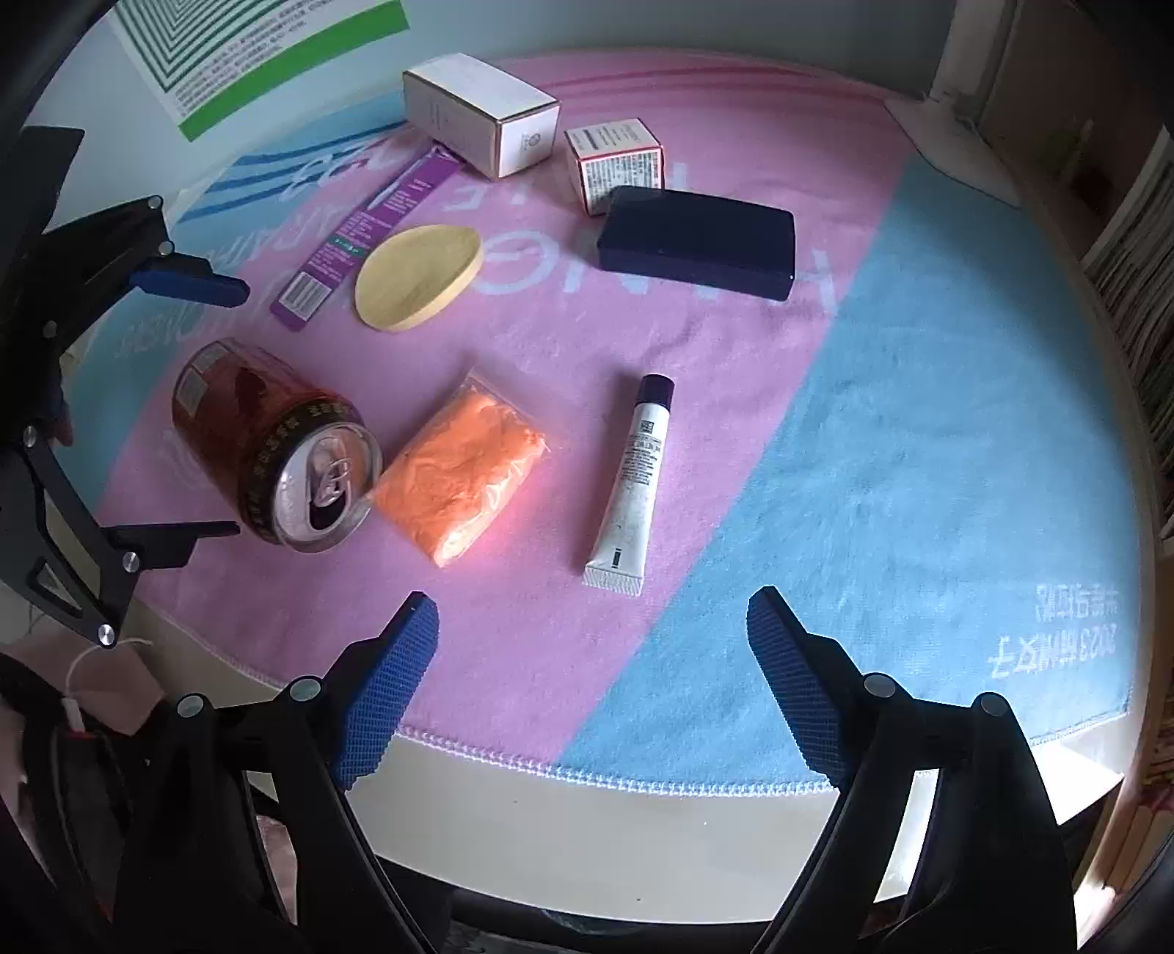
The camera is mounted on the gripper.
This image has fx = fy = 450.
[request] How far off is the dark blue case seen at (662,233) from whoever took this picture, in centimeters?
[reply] 18.1
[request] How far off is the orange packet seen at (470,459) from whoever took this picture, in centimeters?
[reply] 15.7
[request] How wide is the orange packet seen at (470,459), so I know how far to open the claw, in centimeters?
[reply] 6.2
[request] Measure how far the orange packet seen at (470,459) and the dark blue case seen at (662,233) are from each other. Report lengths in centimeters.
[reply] 13.0
